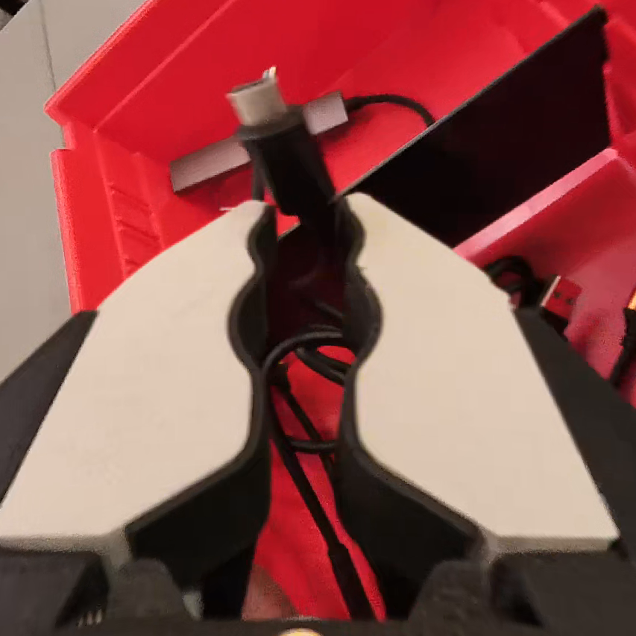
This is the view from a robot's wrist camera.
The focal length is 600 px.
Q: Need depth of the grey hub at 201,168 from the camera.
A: 0.319m
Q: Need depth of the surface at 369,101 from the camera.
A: 0.291m
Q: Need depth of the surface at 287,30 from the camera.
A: 0.283m
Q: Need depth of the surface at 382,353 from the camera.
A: 0.087m
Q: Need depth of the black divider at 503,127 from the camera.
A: 0.192m
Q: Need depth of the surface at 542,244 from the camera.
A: 0.241m
